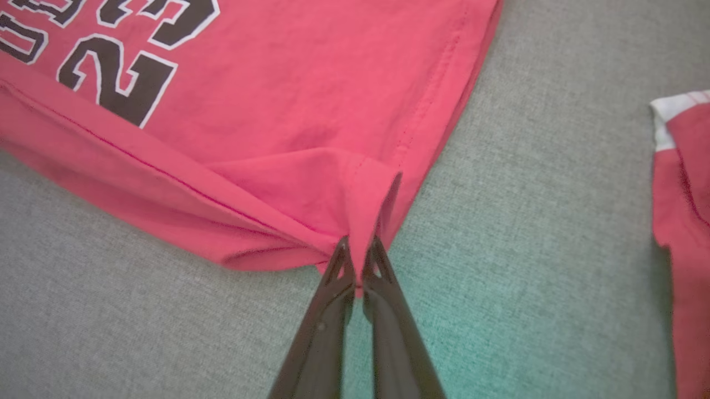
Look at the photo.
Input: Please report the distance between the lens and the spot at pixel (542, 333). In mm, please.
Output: 110mm
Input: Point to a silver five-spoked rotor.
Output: not in this picture
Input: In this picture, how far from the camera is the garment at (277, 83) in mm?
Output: 137mm
